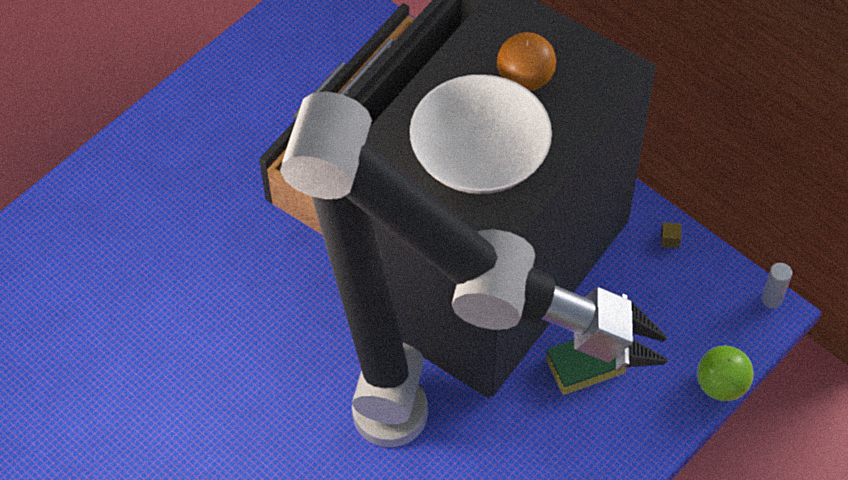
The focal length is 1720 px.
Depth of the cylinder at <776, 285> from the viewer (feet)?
8.6
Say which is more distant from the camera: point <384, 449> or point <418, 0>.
point <418, 0>
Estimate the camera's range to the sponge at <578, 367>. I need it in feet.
8.6
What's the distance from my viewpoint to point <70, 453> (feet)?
8.4
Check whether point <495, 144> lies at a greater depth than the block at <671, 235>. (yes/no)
No.
